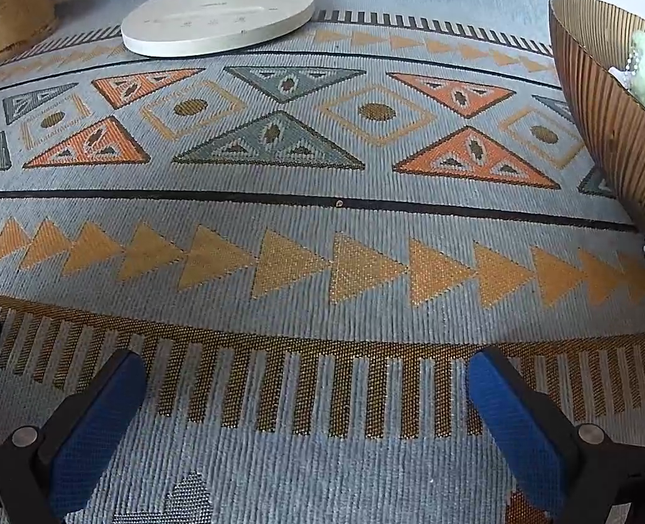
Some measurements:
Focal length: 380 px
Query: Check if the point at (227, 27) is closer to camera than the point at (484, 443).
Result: no
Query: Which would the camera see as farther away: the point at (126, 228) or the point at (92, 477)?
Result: point at (126, 228)
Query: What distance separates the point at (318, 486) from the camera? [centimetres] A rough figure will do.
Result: 10
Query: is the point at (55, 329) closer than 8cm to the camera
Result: no
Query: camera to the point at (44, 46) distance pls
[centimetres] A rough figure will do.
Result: 26
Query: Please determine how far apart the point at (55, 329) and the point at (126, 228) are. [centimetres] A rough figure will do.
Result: 5
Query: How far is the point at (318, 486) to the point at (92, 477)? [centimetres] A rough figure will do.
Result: 6
